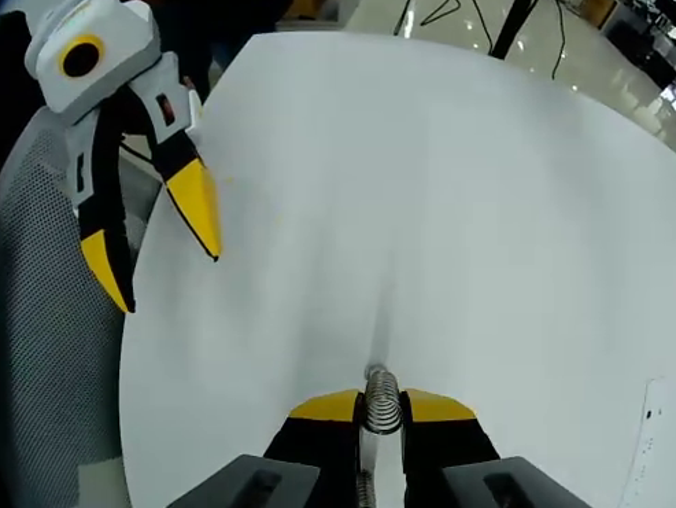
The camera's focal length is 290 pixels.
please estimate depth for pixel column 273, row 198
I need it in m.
Approximately 0.246 m.
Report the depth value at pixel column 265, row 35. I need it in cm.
It's 34.5 cm away.
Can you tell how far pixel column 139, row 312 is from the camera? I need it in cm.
21.8 cm or so.
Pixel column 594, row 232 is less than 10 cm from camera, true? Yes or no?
No.
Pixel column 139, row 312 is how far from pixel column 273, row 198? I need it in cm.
Best guess: 16.4 cm.
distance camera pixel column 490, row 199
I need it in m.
Maybe 0.236 m.
